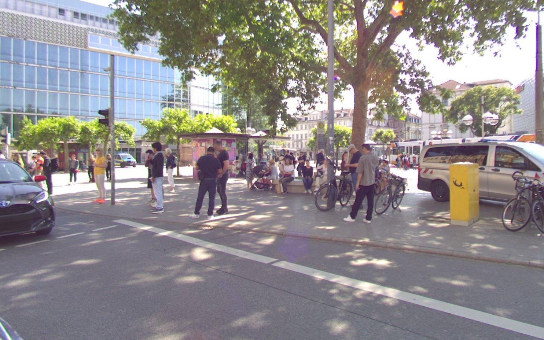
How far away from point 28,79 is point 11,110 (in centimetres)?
600

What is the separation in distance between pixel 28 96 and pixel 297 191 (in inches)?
2686

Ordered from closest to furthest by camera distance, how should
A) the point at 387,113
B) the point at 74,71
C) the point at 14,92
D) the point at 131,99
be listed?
the point at 387,113, the point at 14,92, the point at 74,71, the point at 131,99

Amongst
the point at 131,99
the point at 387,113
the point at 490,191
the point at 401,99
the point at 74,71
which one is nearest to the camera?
the point at 490,191

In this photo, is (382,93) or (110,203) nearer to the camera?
(110,203)

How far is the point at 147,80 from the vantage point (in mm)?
77287

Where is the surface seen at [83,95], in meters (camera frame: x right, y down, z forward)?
(-35.10, -13.66, 70.35)

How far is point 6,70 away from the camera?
63.6 meters

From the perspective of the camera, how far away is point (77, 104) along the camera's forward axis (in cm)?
7012

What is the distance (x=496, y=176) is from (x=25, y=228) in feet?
37.1

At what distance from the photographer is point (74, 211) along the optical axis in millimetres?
10371

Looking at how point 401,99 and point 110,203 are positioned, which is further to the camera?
point 401,99

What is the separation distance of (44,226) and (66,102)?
229 feet

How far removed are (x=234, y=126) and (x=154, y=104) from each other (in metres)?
54.8

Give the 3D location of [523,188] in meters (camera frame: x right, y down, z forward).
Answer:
(5.39, 0.39, 7.54)

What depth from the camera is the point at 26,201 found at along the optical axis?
288 inches

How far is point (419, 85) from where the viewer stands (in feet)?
44.7

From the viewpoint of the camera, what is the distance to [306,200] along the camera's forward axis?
11994mm

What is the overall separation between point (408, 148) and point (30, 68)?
6422 centimetres

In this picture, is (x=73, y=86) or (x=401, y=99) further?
(x=73, y=86)

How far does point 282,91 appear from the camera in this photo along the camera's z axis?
13352 millimetres

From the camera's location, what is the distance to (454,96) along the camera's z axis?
13692mm

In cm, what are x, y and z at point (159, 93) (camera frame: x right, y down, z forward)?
(-2384, -1598, 7907)
